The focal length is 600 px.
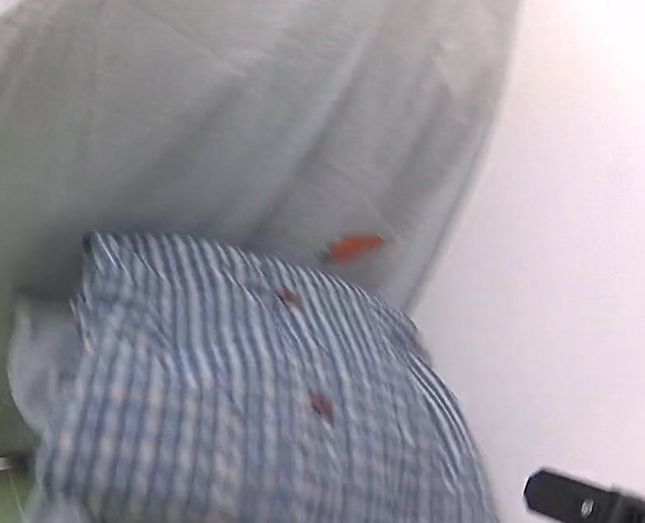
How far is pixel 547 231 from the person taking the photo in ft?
1.300

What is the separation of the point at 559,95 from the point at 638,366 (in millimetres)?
208

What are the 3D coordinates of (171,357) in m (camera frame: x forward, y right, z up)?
(0.276, -0.072, -0.045)

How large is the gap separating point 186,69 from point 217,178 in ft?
0.253

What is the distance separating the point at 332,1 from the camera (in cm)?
36.7

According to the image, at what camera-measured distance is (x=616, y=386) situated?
31.8 cm

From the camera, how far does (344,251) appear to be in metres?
0.461

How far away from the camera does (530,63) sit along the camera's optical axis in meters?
0.441

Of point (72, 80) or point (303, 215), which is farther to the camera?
point (303, 215)

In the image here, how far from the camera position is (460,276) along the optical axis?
1.485 feet

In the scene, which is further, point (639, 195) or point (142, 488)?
point (639, 195)

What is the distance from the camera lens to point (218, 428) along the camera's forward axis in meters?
0.257

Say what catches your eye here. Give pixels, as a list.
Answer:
- blue checked shirt [261, 406]
- grey garment [37, 374]

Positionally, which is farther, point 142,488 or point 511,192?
point 511,192

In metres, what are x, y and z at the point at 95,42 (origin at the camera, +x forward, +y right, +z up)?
(0.295, -0.115, 0.126)

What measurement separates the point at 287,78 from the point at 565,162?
0.198 meters

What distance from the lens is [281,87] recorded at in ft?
1.220

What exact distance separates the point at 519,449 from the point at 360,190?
8.38 inches
